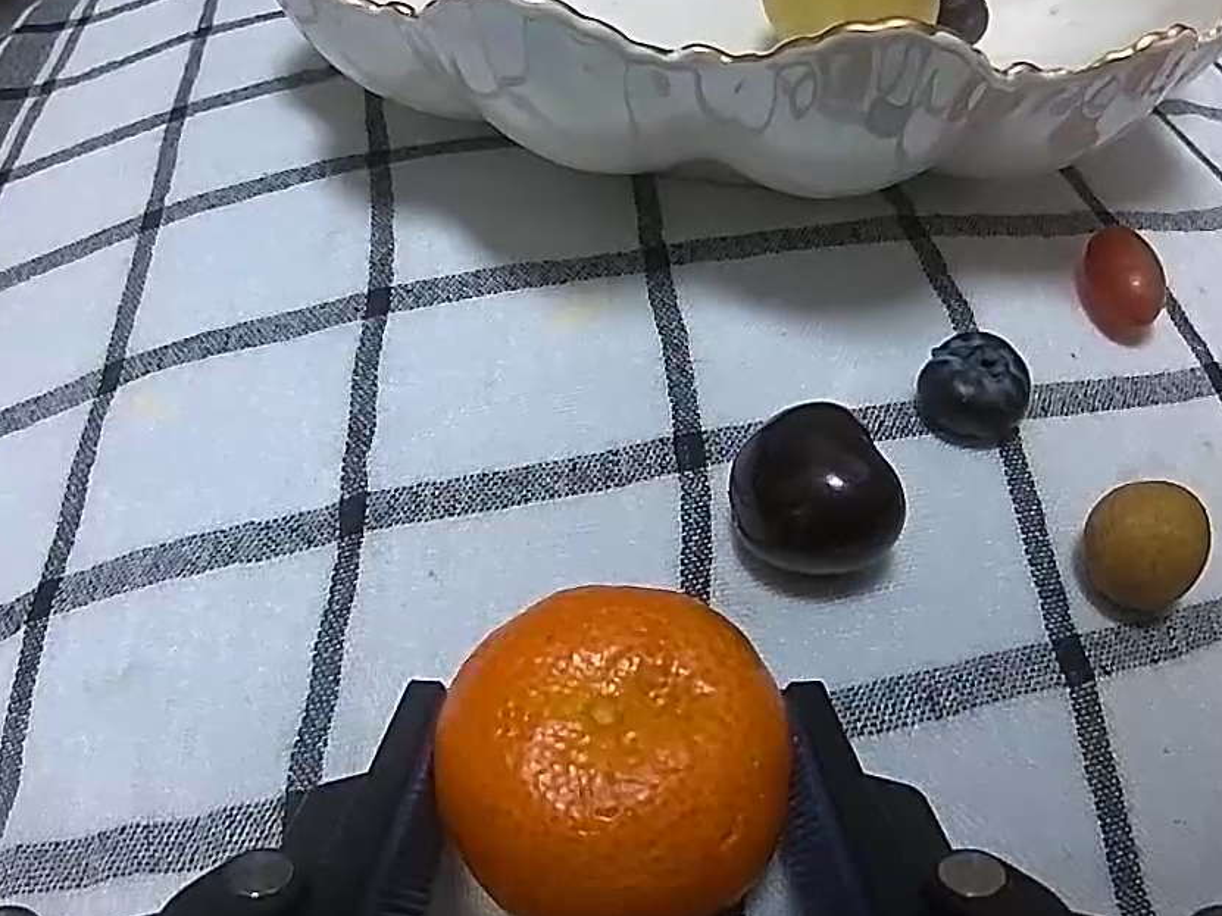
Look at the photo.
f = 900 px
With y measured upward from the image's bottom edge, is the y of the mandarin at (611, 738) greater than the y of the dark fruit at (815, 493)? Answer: no
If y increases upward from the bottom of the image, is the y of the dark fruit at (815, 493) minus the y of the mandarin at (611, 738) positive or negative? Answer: positive
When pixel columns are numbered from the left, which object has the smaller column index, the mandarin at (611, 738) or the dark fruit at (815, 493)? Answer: the mandarin
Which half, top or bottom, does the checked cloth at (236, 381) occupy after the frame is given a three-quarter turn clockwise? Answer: bottom
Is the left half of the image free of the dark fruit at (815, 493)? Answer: yes
